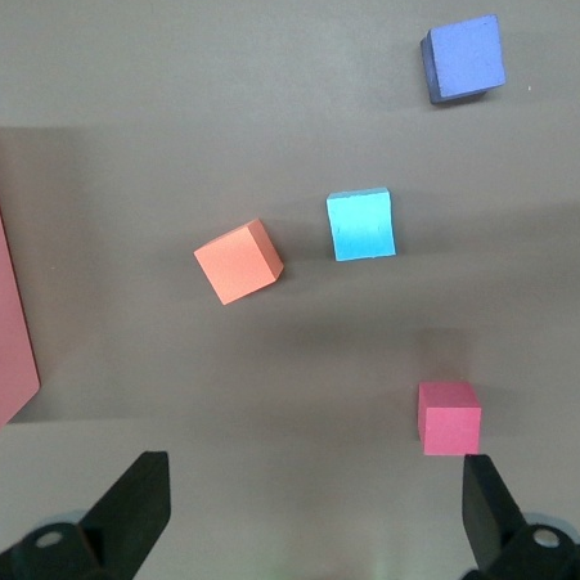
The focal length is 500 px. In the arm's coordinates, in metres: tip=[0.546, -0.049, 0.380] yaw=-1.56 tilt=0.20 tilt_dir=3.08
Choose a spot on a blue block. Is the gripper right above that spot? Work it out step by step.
Blue block: pixel (359, 224)
Going straight down, the gripper lands at: (343, 243)
Offset right in the picture ≈ 0.016 m
Offset up in the picture ≈ 0.019 m
Picture right, in the arm's axes = (cos(yaw), sin(yaw)) = (cos(-1.56), sin(-1.56)) = (0.011, -1.000)
Picture up, in the arm's axes = (-sin(yaw), cos(yaw)) = (1.000, 0.011)
Move = offset right * picture right + offset up * picture up = 0.016 * (0.011, -1.000) + 0.019 * (1.000, 0.011) = (0.019, -0.016) m
Goal = tip + move = (0.546, -0.049) + (0.019, -0.016) = (0.565, -0.065) m
Distance to move = sqrt(0.019^2 + (-0.016)^2) = 0.025 m
Lined up (within 0.02 m)? 0.025 >= 0.02, so no
